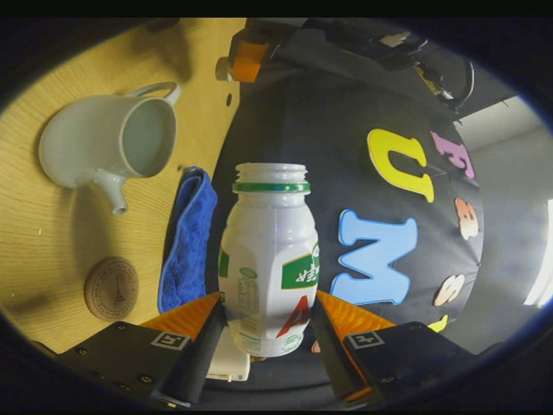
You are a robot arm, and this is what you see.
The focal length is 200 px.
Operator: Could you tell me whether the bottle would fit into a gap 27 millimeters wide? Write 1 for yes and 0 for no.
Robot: 0
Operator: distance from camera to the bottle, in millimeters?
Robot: The camera is 92 millimeters from the bottle.
